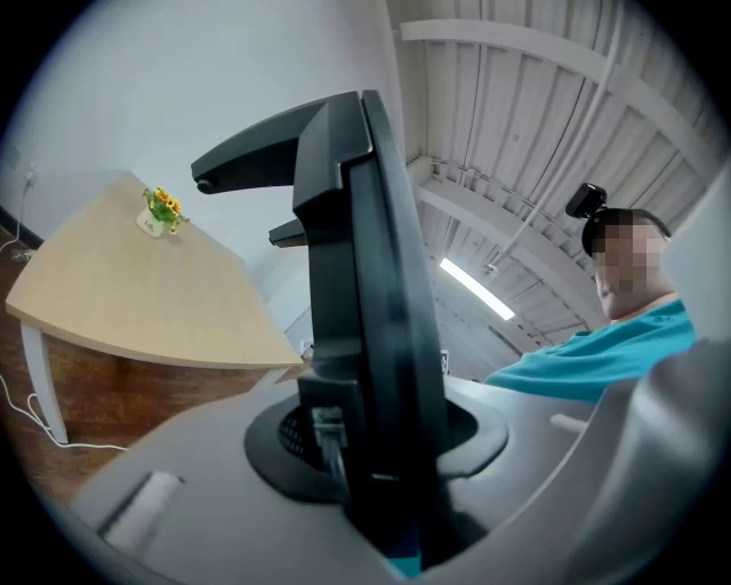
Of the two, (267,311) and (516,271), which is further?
(516,271)

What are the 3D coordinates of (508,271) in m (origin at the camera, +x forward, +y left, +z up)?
(1.875, -1.824, 0.247)

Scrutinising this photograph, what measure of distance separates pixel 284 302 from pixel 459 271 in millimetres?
1913

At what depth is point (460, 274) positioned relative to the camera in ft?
6.340

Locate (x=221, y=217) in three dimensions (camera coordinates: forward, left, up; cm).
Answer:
(82.2, 89.9, 44.5)

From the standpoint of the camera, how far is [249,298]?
78.3 centimetres

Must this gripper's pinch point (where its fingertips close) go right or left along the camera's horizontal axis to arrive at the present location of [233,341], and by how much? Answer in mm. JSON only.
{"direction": "left", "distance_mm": 431}

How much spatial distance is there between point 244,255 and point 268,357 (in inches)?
36.75

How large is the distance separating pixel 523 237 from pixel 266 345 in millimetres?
1996

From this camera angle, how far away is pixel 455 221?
79.68 inches

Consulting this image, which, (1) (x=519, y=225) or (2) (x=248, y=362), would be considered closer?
(2) (x=248, y=362)

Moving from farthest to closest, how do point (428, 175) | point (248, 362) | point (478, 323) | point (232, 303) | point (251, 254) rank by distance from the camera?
point (478, 323), point (428, 175), point (251, 254), point (232, 303), point (248, 362)

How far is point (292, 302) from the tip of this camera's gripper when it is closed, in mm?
1533

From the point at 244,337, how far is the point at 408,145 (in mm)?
1901

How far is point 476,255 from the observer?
2.170 meters

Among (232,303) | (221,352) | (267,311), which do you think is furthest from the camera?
(267,311)

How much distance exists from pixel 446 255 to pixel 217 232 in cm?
296.5

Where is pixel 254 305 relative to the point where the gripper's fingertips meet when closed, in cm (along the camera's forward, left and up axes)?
(65.8, 57.5, -2.3)

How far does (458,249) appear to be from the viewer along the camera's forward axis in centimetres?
239.2

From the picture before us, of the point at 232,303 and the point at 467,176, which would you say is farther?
the point at 467,176

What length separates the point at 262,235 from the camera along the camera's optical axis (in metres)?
1.122

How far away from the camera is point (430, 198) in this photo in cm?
166.3

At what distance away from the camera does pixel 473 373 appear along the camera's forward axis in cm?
449.8

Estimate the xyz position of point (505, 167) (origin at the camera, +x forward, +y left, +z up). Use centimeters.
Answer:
(104.4, -116.0, 104.2)

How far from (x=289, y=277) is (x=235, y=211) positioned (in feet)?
2.020

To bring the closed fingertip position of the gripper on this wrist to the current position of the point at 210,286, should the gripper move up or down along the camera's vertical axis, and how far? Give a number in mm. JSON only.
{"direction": "up", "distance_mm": 69}

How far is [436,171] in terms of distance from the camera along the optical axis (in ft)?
5.356
